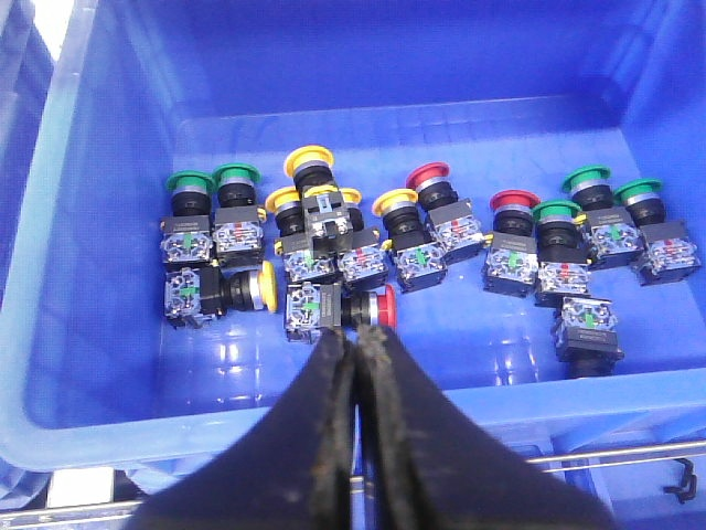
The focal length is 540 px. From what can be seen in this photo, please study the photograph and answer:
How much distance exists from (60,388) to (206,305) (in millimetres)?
134

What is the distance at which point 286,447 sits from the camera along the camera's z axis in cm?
6.7

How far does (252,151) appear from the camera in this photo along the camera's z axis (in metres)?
0.475

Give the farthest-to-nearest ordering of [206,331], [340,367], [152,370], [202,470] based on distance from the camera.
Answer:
[206,331] > [152,370] > [340,367] > [202,470]

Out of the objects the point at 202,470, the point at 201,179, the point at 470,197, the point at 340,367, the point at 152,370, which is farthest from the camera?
the point at 470,197

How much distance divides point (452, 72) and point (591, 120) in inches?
5.45

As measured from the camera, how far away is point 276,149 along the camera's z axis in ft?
1.564

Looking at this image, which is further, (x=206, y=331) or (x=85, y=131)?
(x=206, y=331)

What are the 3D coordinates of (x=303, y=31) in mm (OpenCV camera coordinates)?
(-39, -162, 421)

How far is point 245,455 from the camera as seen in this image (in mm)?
66

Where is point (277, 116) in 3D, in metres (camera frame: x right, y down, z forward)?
(-0.070, -0.113, 0.493)

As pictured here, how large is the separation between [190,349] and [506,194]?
26.2cm

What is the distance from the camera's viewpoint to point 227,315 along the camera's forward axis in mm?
395

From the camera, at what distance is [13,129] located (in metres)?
0.318

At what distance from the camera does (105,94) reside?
330 mm

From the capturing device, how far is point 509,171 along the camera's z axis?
46.8 centimetres

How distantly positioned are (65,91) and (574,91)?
0.422m

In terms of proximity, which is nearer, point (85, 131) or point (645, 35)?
point (85, 131)

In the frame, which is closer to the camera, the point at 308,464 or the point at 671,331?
the point at 308,464

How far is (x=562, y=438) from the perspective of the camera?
32.2 centimetres

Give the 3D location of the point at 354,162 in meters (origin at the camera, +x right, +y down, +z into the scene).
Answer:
(0.001, -0.068, 0.472)

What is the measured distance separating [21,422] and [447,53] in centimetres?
39.0

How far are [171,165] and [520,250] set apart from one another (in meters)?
0.290
